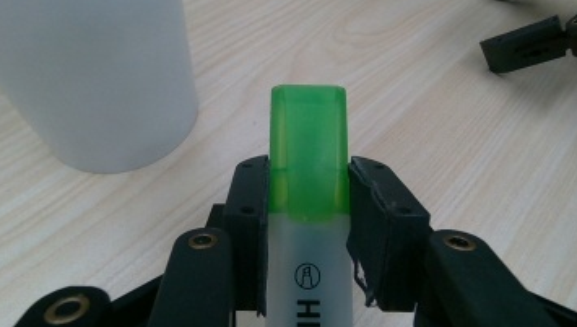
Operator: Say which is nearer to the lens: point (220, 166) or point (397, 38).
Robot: point (220, 166)
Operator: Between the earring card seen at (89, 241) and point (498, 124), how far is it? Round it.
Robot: This image doesn't seem to have an earring card in it.
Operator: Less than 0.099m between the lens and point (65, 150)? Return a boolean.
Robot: false
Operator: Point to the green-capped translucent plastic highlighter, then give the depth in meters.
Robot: (308, 218), 0.09m
